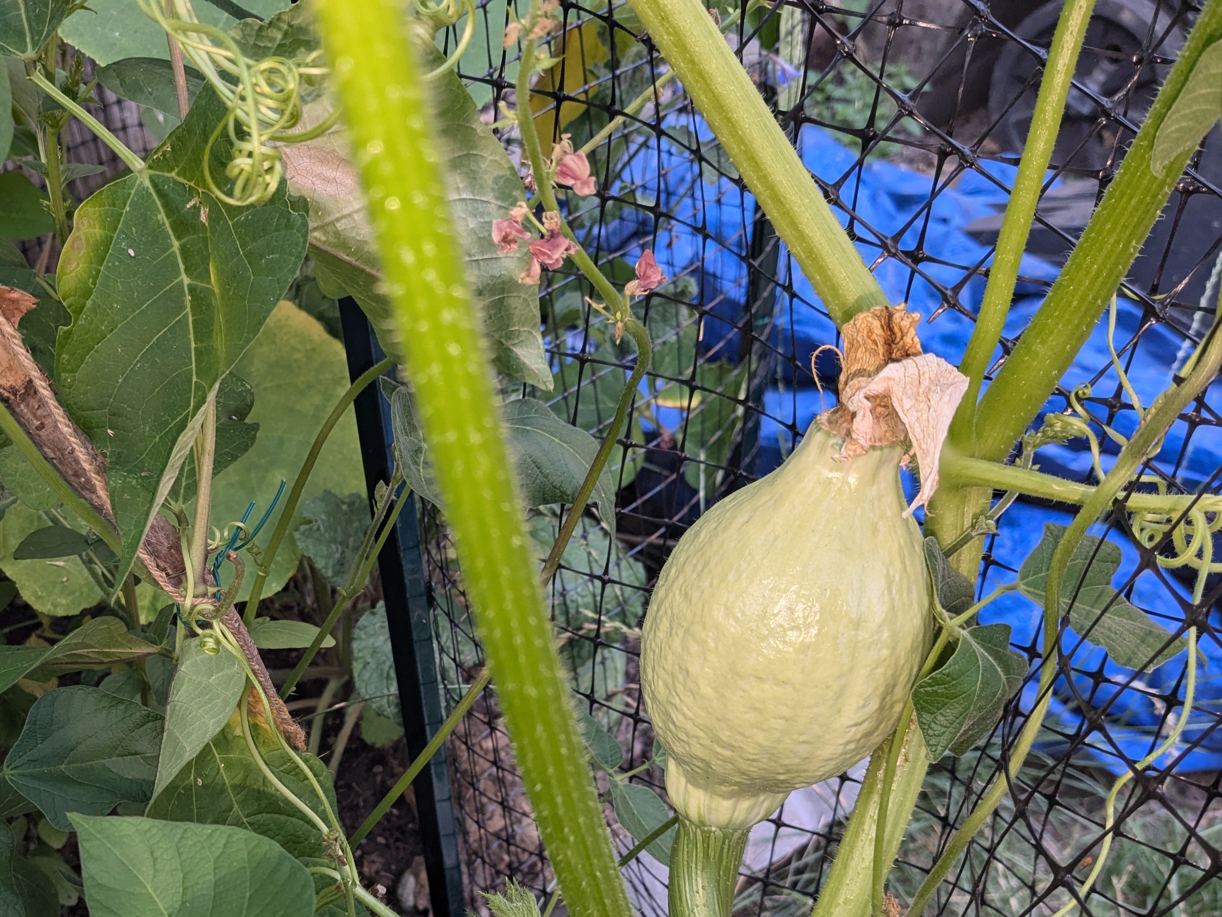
**Ignore everything else; how wide is the bottle gourd fruit? [m]**
Around 0.074 m.

**Compute the real length of the bottle gourd fruit. [m]**
Around 0.152 m.

**From this vantage point, how far off is the bottle gourd fruit? [m]**
Around 0.439 m.

